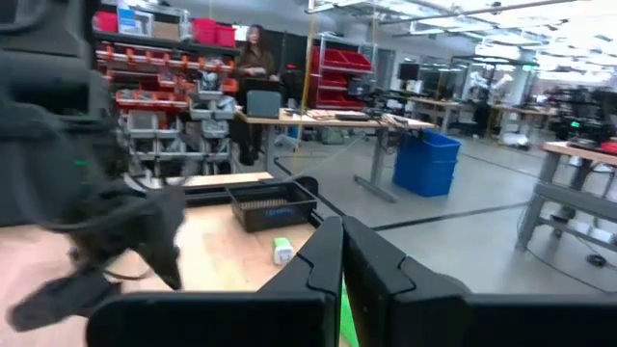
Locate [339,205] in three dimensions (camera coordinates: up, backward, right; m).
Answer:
(-0.280, -2.828, 0.270)

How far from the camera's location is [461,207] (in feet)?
9.946

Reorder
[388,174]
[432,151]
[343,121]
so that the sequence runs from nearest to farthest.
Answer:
[343,121], [432,151], [388,174]

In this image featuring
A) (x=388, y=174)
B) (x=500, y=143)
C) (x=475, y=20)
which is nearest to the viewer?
(x=388, y=174)

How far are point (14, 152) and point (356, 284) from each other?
0.236 meters

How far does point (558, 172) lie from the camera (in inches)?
95.54

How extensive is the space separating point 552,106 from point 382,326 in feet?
22.106

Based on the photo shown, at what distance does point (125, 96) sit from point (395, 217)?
2.190m

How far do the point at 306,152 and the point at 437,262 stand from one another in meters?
2.644

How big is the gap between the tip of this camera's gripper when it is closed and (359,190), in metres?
3.188

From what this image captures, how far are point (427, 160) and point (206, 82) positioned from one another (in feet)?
7.033

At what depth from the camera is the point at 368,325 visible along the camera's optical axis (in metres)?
0.073

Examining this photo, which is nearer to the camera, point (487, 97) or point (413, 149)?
point (413, 149)

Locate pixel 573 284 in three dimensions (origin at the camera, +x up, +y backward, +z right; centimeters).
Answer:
(-69.2, -194.1, 165.5)

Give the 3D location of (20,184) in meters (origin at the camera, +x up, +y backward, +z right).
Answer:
(-0.006, -0.200, -0.187)

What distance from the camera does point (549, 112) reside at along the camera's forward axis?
17.360 feet

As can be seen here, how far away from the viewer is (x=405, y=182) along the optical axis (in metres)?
3.366

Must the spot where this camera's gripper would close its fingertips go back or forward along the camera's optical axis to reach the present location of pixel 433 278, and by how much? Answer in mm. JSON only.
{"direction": "back", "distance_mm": 46}

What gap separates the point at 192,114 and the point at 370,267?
7.102 feet

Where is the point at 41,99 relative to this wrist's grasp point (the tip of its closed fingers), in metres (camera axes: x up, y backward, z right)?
(0.081, -0.147, -0.233)

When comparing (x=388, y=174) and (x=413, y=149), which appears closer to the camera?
(x=413, y=149)

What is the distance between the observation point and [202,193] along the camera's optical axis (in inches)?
26.42

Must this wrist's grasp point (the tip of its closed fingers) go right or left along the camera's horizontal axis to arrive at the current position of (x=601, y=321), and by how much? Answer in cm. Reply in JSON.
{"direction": "right", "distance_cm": 2.2}

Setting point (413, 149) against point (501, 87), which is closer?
point (413, 149)

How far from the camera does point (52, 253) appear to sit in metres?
0.449

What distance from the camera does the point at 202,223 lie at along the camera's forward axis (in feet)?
1.912

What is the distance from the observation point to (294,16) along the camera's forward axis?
4880 mm
